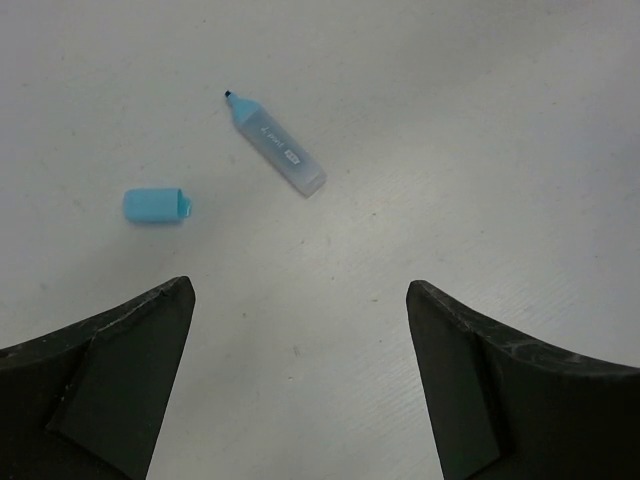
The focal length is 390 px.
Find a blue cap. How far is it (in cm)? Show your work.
Location: (150, 205)
Edge pixels: (123, 205), (190, 205)
Span in pixels = 190 - 123 = 67 px
Real span ≈ 4.6 cm
Distance from the camera = focal length · real span / span in pixels = 390 · 4.6 / 67 = 26.8 cm
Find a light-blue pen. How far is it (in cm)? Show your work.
Location: (265, 134)
Edge pixels: (225, 93), (318, 188)
Span in pixels = √((318 - 225)² + (188 - 93)²) = 133 px
Real span ≈ 10.3 cm
Distance from the camera = focal length · real span / span in pixels = 390 · 10.3 / 133 = 30.2 cm
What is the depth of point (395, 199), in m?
0.296
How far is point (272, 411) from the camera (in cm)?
27.2
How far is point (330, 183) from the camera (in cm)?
29.8
